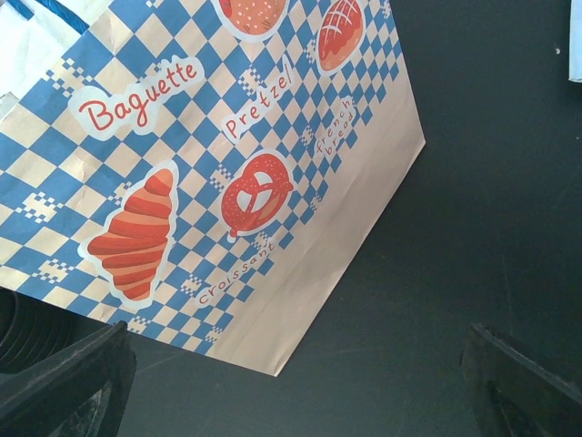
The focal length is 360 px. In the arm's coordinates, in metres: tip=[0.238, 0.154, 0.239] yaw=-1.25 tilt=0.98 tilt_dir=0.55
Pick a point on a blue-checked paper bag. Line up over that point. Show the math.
Blue-checked paper bag: at (205, 161)
Where the gripper would land: (389, 388)
Gap right in the picture ≈ -0.059 m
Gap up in the picture ≈ 0.096 m
Picture right, in the arm's axes = (cos(yaw), sin(yaw)) = (cos(-1.25), sin(-1.25)) = (0.315, -0.949)
Picture up, in the arm's axes = (-sin(yaw), cos(yaw)) = (0.949, 0.315)
Move = gap right * picture right + gap up * picture up = -0.059 * (0.315, -0.949) + 0.096 * (0.949, 0.315) = (0.073, 0.086) m
Goal = tip + move = (0.238, 0.154) + (0.073, 0.086) = (0.311, 0.240) m
Length of the move = sqrt(0.073^2 + 0.086^2) = 0.113 m
Lined up to begin with (within 0.02 m)? 0.113 >= 0.02, so no
